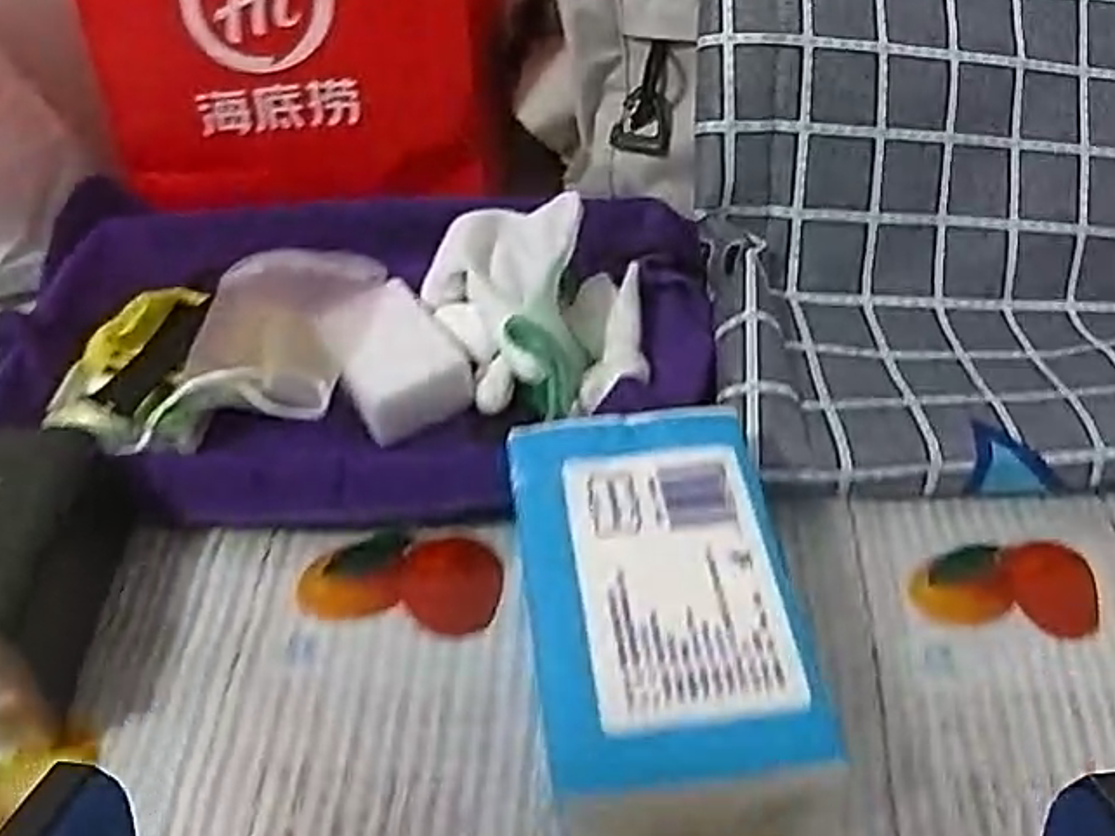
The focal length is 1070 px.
width of the white sponge block: 5.4 cm
viewer distance to the white sponge block: 47.8 cm
est. distance the grey checked cloth seen at (938, 105) to the white sponge block seen at (398, 364): 29.3 cm
